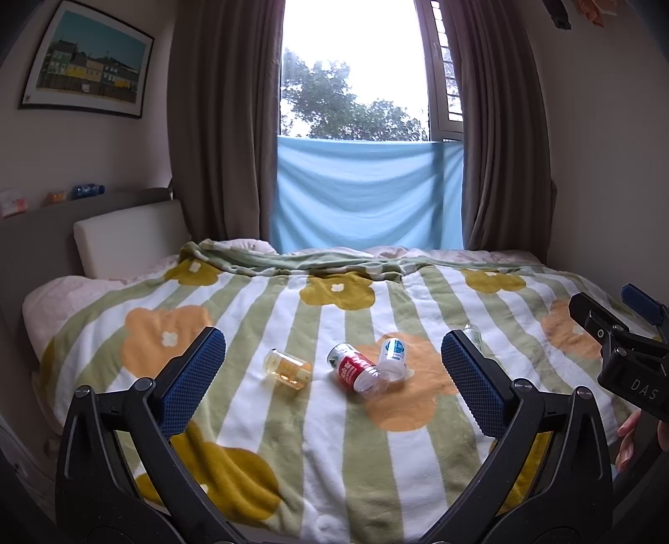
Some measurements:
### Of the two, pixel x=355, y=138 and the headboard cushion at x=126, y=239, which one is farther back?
Checking pixel x=355, y=138 against the headboard cushion at x=126, y=239, the farther from the camera turns out to be pixel x=355, y=138.

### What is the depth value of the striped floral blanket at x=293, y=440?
The scene depth at the striped floral blanket at x=293, y=440 is 32.3cm.

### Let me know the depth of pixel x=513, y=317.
Pixel x=513, y=317 has a depth from the camera of 60.0cm.

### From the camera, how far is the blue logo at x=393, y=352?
In this image, the depth of the blue logo at x=393, y=352 is roughly 47.5cm.

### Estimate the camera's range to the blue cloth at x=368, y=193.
From the viewpoint of this photo, the blue cloth at x=368, y=193 is 135.0cm away.

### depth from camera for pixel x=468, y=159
Measured from the camera, pixel x=468, y=159 is 114.5cm away.

